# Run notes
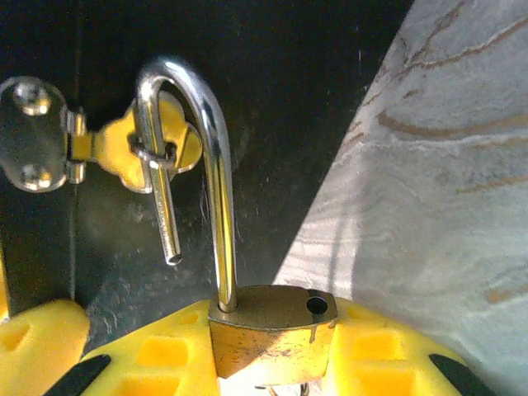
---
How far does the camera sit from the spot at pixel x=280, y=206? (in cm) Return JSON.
{"estimate_cm": 10.6}
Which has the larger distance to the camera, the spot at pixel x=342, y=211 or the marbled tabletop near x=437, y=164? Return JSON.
{"estimate": "spot at pixel x=342, y=211"}
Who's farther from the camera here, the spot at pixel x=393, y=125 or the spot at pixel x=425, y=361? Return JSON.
{"estimate": "spot at pixel x=393, y=125"}
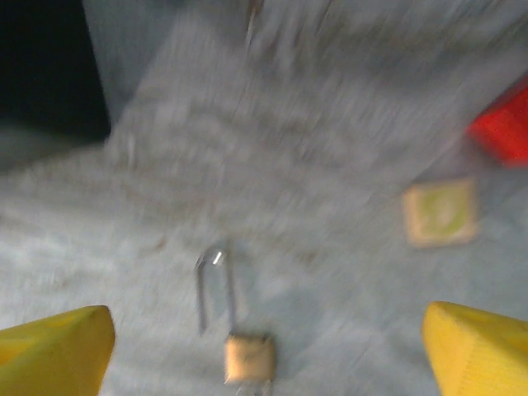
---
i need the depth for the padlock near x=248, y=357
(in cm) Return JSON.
{"estimate_cm": 19.6}
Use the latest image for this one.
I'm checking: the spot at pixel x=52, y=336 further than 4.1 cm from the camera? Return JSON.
{"estimate": true}
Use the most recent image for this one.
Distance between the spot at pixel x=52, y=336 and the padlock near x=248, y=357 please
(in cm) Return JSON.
{"estimate_cm": 14.6}
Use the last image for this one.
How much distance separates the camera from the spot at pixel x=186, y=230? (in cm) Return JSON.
{"estimate_cm": 21.2}
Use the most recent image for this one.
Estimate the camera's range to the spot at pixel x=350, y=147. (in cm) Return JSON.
{"estimate_cm": 19.0}
